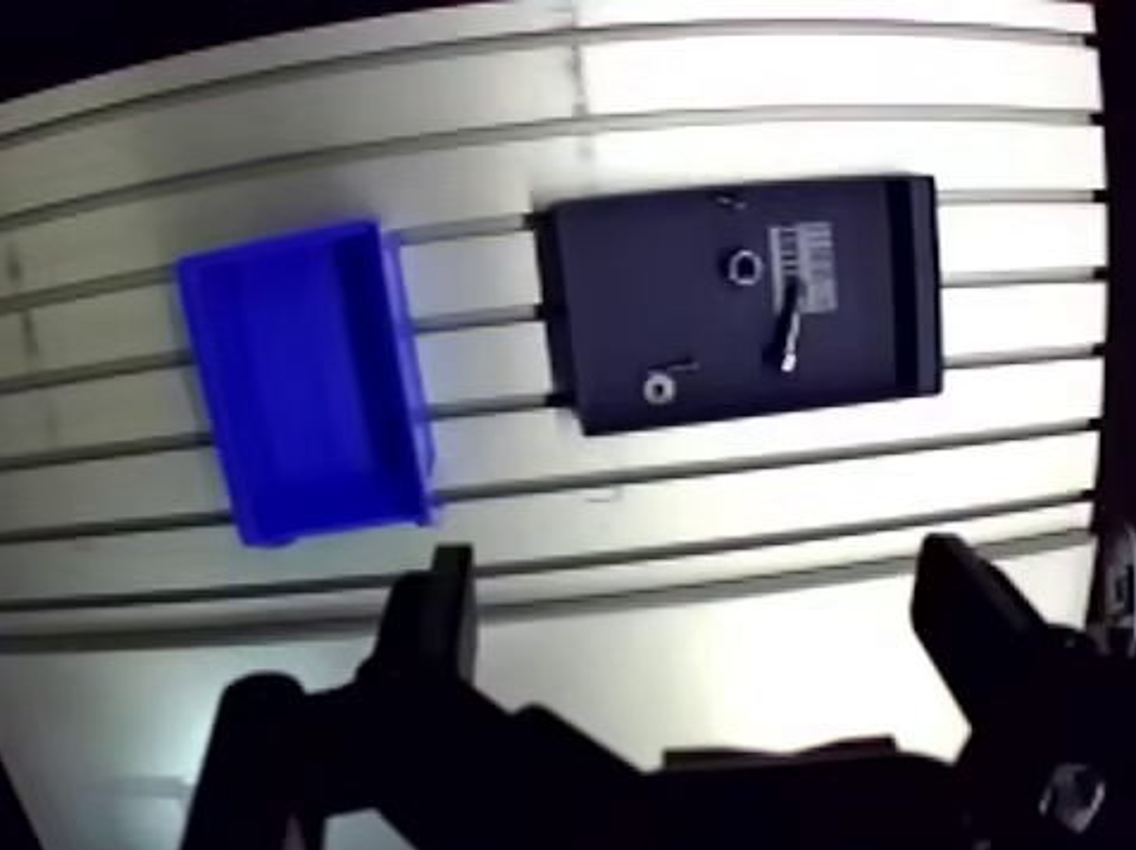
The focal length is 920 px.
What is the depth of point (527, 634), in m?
0.547
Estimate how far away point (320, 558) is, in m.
0.540
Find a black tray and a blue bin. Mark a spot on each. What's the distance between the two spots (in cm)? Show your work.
Black tray: at (606, 286), depth ≈ 48.6 cm
Blue bin: at (301, 394), depth ≈ 50.6 cm
Offset in the image plane ≈ 17.9 cm
Depth offset = 50.6 − 48.6 = 2.0 cm
Straight-line distance = √(offset in the image plane² + depth offset²) = √(17.9² + 2.0²) = 18.0 cm
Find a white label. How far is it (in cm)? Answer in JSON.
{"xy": [808, 246], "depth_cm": 48.2}
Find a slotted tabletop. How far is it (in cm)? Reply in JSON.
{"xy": [129, 213], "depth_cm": 47.3}
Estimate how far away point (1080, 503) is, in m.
0.542
